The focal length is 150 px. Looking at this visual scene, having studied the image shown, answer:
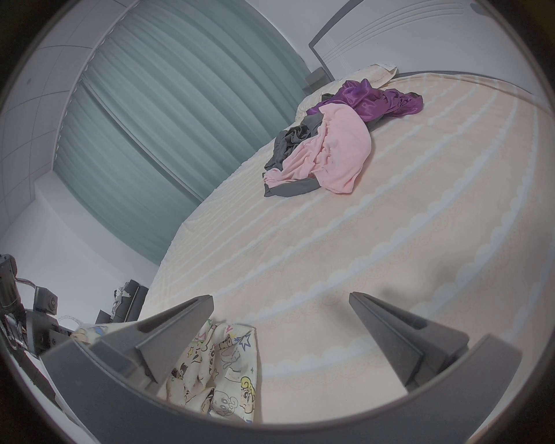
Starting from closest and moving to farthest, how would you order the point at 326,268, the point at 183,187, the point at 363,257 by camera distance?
1. the point at 363,257
2. the point at 326,268
3. the point at 183,187

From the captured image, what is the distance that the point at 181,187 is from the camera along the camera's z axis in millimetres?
1461

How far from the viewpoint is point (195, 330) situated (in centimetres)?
6.8

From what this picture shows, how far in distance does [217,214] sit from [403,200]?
684 mm

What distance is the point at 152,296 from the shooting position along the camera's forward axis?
24.97 inches

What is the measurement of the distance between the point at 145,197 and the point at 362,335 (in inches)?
84.73

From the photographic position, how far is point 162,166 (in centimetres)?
128.6

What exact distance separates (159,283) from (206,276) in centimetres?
59.2

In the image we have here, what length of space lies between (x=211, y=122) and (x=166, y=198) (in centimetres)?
98.9

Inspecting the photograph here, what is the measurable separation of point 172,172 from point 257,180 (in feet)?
4.402

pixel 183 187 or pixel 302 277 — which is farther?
pixel 183 187

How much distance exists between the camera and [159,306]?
0.482 m

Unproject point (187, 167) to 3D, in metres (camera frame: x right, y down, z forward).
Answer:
(-0.933, -0.576, 1.363)

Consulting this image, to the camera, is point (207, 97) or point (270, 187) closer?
point (270, 187)

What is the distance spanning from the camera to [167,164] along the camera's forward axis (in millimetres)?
1296

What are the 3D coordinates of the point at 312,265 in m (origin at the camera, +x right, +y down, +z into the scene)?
(0.048, 0.058, 0.195)

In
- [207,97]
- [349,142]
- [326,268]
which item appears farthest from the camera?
[207,97]

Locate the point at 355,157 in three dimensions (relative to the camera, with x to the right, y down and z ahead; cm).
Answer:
(13.7, -11.5, 23.2)

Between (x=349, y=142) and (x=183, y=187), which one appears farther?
(x=183, y=187)

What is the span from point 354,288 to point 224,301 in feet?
0.769

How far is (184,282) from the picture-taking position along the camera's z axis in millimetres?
446

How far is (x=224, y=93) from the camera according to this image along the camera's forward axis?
1043mm

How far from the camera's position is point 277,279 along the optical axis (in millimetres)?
217
